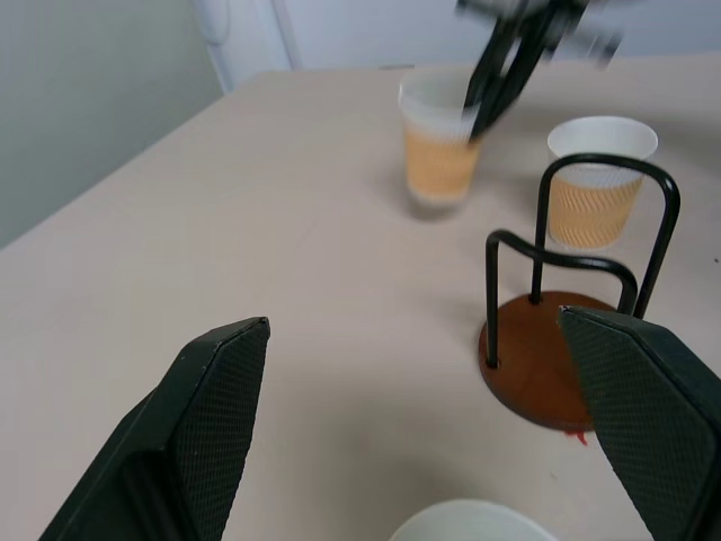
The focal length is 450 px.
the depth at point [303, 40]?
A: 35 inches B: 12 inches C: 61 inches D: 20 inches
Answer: A
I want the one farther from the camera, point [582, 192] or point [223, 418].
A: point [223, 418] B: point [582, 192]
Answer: B
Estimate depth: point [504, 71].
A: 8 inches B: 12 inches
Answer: B
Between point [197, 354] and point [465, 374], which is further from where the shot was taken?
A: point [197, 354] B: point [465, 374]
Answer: B
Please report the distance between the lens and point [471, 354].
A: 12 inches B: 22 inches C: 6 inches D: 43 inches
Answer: A
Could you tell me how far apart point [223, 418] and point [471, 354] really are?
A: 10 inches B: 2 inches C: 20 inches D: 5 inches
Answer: A
